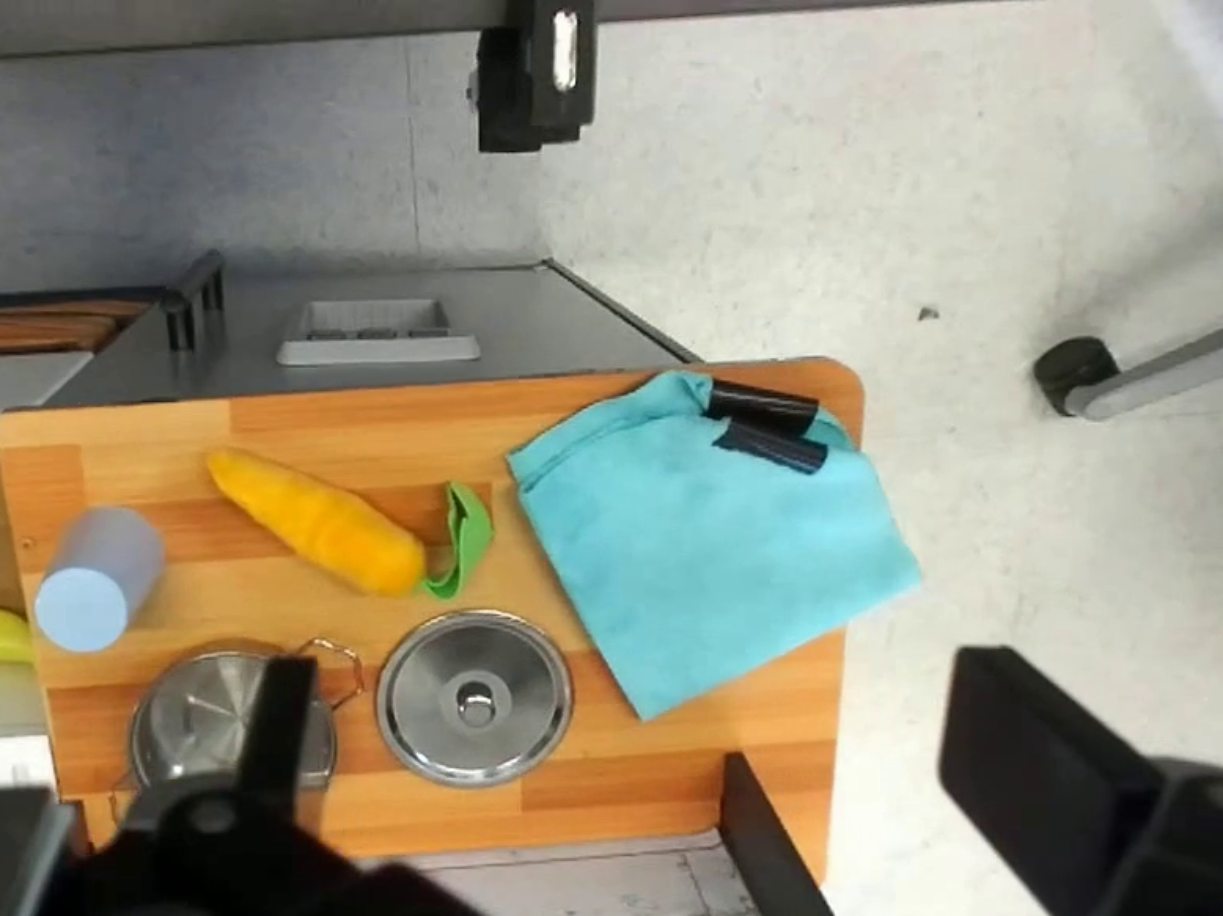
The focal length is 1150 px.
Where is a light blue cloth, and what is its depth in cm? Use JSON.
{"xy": [719, 552], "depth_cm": 54.1}
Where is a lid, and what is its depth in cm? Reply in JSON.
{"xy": [475, 701], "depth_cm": 57.1}
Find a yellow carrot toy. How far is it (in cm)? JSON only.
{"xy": [327, 523], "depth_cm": 50.6}
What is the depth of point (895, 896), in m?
1.302
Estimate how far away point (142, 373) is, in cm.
60.2
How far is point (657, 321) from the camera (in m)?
1.056
